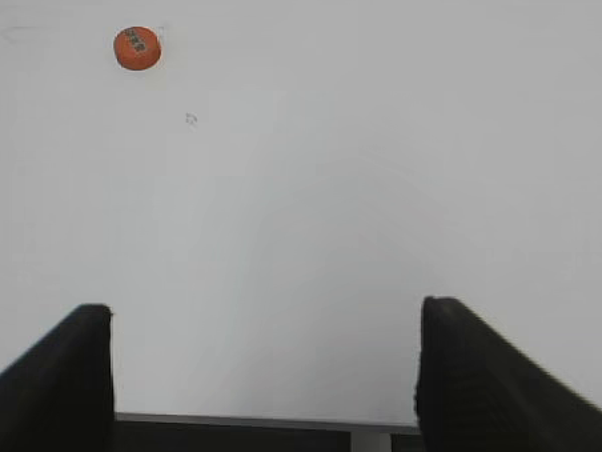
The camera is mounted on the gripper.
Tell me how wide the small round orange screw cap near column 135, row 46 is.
1.1 inches
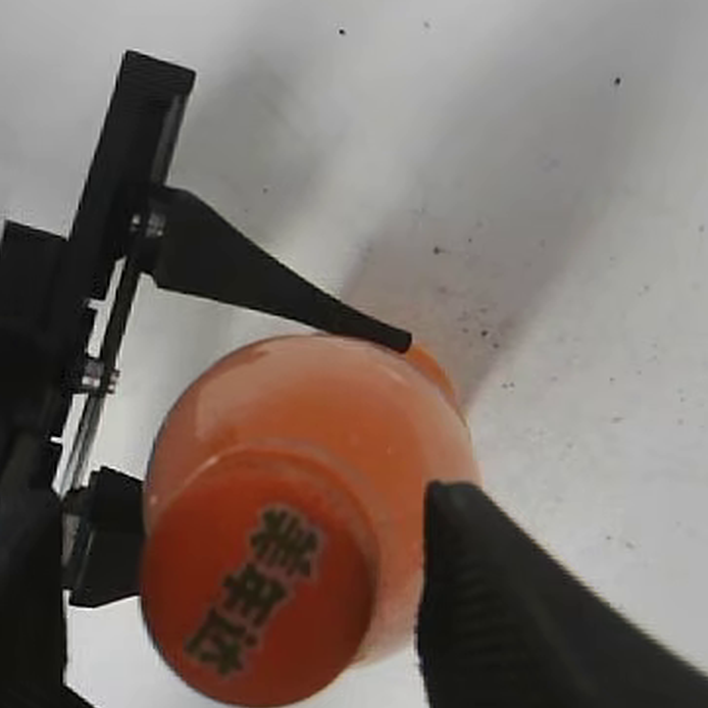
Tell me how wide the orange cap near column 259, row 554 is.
1.2 inches
